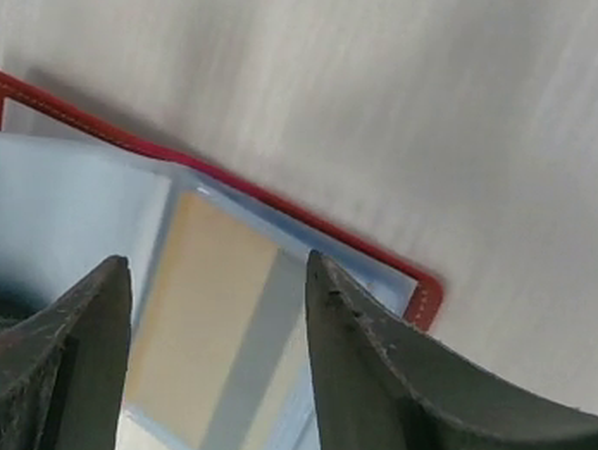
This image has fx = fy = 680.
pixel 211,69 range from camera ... 19 centimeters
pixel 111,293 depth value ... 12 centimeters
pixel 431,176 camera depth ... 18 centimeters
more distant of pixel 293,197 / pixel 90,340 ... pixel 293,197
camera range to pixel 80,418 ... 9 centimeters
